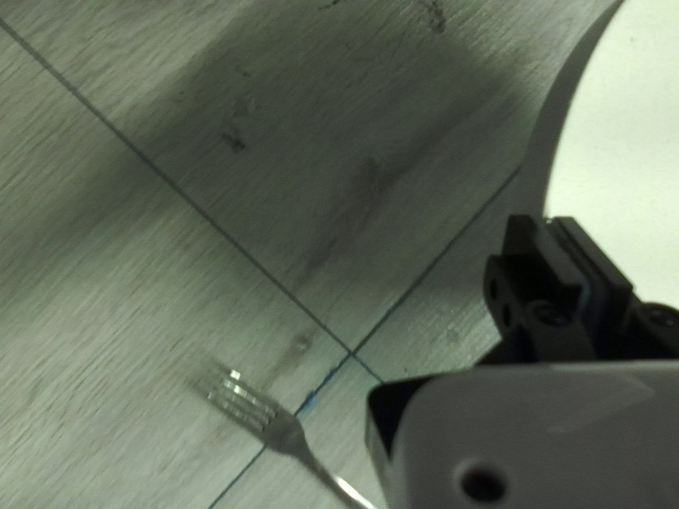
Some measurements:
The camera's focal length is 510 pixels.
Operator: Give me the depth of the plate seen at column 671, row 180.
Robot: 211 millimeters
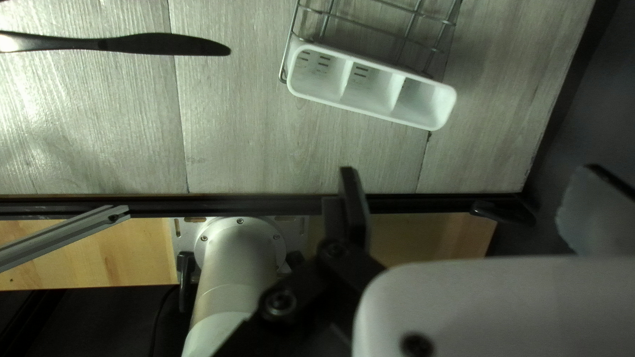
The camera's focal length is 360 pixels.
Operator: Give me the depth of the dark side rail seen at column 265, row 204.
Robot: 480 millimeters
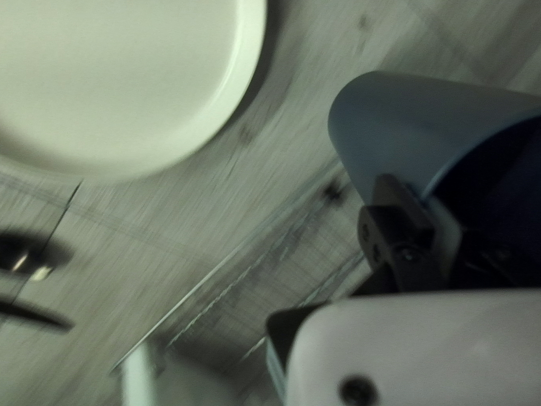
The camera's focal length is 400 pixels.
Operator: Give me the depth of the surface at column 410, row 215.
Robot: 132 millimeters
